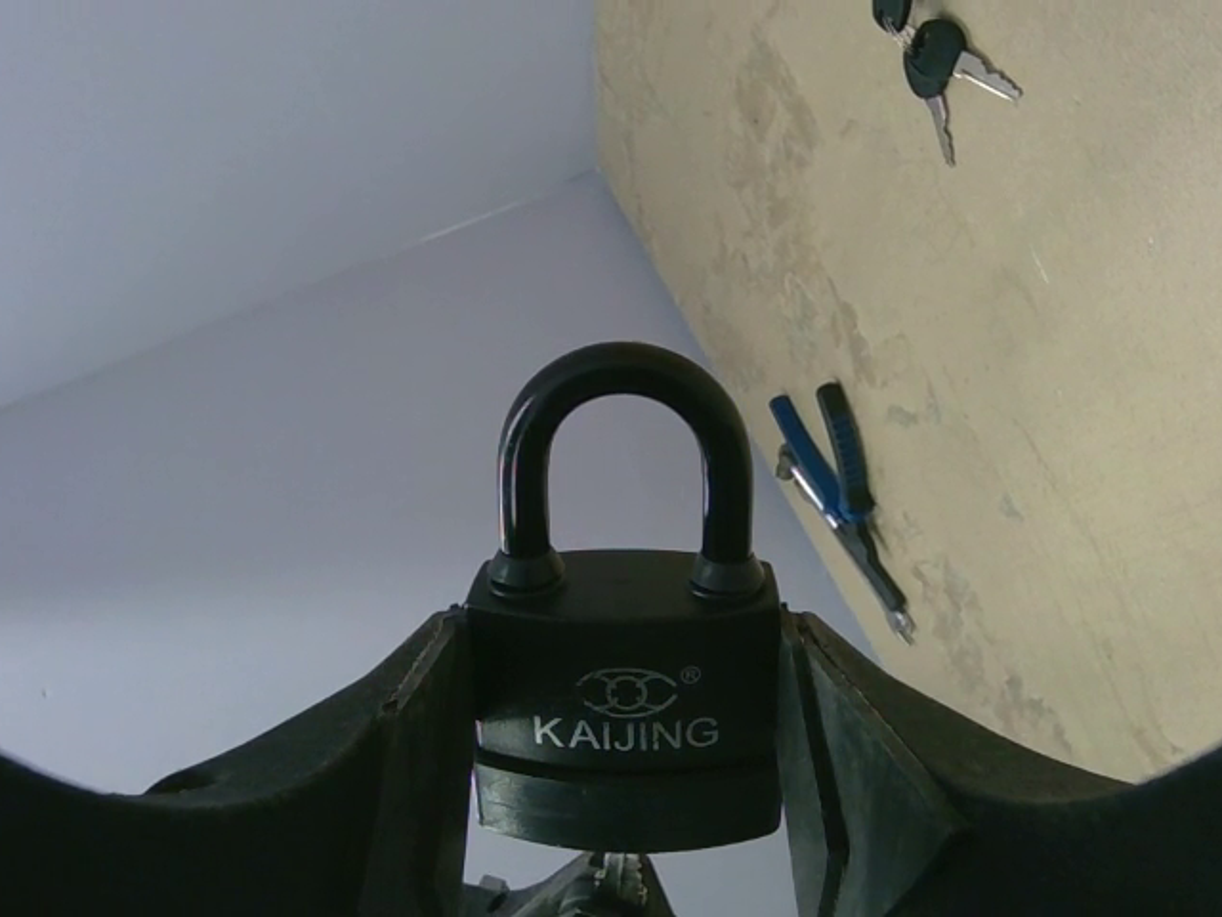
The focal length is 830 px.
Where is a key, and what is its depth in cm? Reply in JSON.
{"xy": [940, 58], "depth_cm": 34.0}
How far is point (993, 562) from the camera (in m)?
0.49
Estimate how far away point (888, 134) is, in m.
0.41
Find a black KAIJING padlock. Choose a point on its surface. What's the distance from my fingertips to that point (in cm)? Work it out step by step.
Where the fingertips would meet: pixel (629, 671), depth ≈ 14.6 cm
Black KAIJING padlock: pixel (625, 639), depth ≈ 13.5 cm
Ahead = object depth − fingertip depth = 13.5 − 14.6 = -1.1 cm
Right of the fingertips ≈ 0.0 cm
Down from the fingertips ≈ -0.8 cm
Distance = √(ahead² + right² + down²) = √((-1.1)² + 0.0² + (-0.8)²) = 1.4 cm
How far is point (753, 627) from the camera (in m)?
0.14
